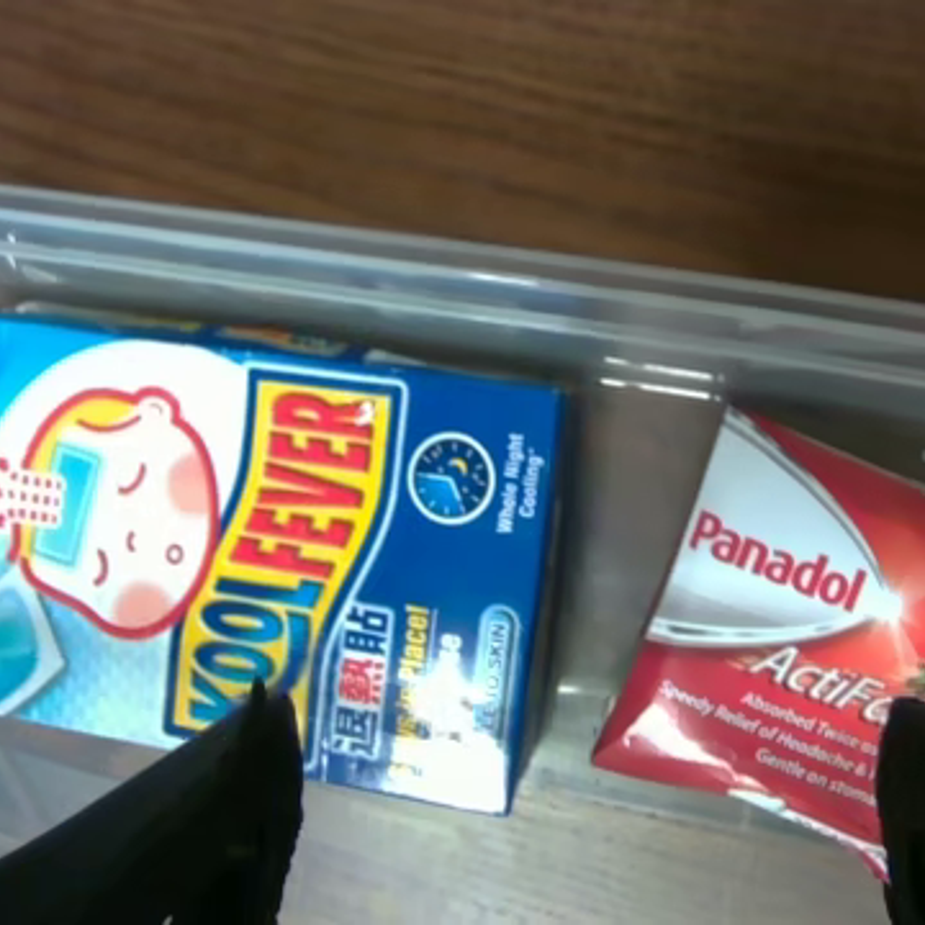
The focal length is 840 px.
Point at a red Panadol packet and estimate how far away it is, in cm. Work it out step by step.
Position in the image: (844, 579)
Edges: (755, 802), (884, 474)
Apparent span = √((884 - 755)² + (802 - 474)²) = 352 px
Actual span ≈ 8.0 cm
Depth = focal length × actual span / apparent span = 840 × 8.0 / 352 = 19.1 cm
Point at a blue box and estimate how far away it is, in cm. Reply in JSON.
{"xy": [199, 515], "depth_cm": 20.1}
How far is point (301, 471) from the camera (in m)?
0.197
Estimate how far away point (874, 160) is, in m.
0.215
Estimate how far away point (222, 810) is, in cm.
7.5
